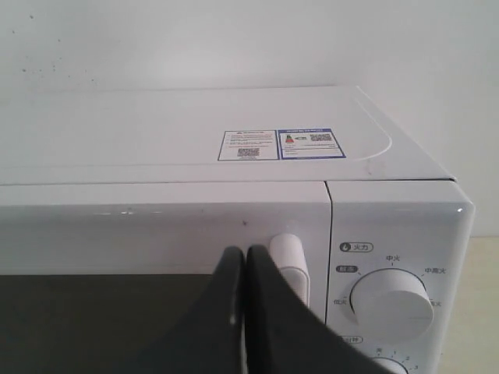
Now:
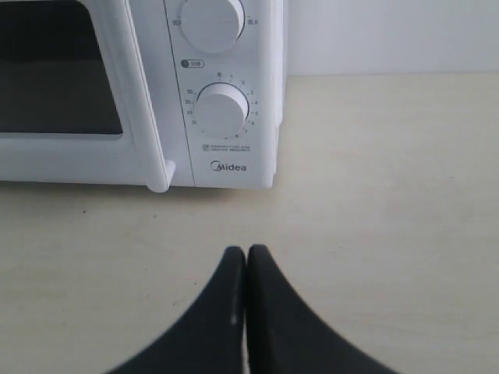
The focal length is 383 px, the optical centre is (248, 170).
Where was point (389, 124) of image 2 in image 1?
[489, 317]
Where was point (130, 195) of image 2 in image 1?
out of view
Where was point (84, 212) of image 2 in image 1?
out of view
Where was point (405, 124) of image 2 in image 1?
out of view
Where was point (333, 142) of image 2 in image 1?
[439, 349]
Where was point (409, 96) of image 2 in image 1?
[490, 272]
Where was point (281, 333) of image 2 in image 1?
on the gripper
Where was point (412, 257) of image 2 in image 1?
out of view
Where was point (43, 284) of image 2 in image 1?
out of view
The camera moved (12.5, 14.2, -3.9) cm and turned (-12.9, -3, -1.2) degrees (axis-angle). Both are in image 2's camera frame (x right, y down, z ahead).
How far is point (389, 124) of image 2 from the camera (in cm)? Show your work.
Match in image 1: (489, 317)
Lens distortion: small
Corrected for the turn = (489, 317) rotated by (12.9, 3, 1.2) degrees = (500, 233)
Disparity in x = 500 − 389 = 111 px
Pixels from centre = 500 − 248 = 252 px
Depth = (focal length × move right − pixels from centre × move ahead) ÷ disparity = (383 × 12.5 − 252 × (-3.9)) ÷ 111 = (4787.5 − (-982.8)) ÷ 111 = 5770.3 ÷ 111 = 52.0 cm
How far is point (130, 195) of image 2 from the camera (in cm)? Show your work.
Match in image 1: out of view, so can't triangulate
Estimated depth ≈ 42.7 cm
